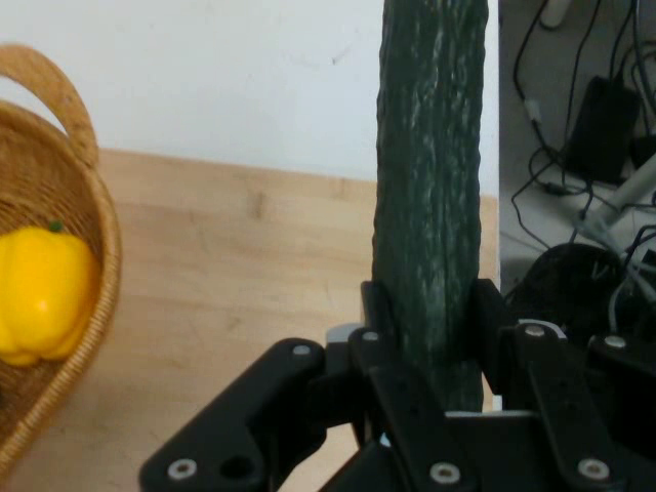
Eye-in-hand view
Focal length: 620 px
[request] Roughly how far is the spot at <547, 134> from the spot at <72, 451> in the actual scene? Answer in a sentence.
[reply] The Euclidean distance from the spot at <547, 134> to the spot at <72, 451> measures 109.5 cm.
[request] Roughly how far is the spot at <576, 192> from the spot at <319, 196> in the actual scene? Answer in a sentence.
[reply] The Euclidean distance from the spot at <576, 192> to the spot at <319, 196> measures 84.5 cm.
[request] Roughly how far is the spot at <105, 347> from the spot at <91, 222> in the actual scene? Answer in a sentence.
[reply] The Euclidean distance from the spot at <105, 347> to the spot at <91, 222> measures 9.0 cm.
